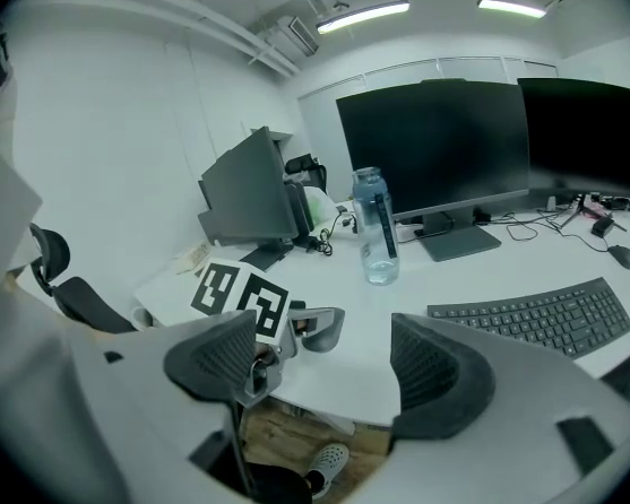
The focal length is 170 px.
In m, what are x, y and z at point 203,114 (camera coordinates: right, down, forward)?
(-1.096, -1.265, 1.161)

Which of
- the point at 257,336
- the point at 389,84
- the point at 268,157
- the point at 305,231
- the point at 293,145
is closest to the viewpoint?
the point at 257,336

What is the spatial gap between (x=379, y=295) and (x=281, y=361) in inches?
10.08

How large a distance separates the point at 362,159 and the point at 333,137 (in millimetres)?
2614

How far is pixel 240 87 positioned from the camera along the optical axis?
4.865 feet

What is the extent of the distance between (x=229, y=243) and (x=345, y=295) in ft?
2.924

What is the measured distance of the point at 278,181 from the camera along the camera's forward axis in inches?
16.96

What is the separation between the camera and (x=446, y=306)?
0.241m

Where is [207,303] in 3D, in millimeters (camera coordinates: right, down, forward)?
(-100, 50, 146)

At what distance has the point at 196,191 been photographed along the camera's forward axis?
122.9cm

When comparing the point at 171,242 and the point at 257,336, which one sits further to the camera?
the point at 171,242

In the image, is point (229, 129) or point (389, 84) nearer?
point (229, 129)

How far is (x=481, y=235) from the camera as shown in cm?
37.3

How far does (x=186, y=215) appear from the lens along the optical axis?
1162 millimetres

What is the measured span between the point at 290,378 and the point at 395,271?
0.295 meters

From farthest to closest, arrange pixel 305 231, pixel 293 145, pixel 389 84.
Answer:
pixel 293 145 > pixel 389 84 > pixel 305 231

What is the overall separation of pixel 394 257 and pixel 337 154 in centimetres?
272.3

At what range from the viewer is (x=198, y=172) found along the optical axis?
122.6 centimetres

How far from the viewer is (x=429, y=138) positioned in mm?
292

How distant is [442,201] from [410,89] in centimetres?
28.4

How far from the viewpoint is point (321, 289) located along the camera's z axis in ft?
1.429

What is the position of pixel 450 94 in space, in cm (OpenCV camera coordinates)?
(31.0, -35.3, 22.3)

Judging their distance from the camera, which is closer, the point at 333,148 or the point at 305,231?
the point at 305,231
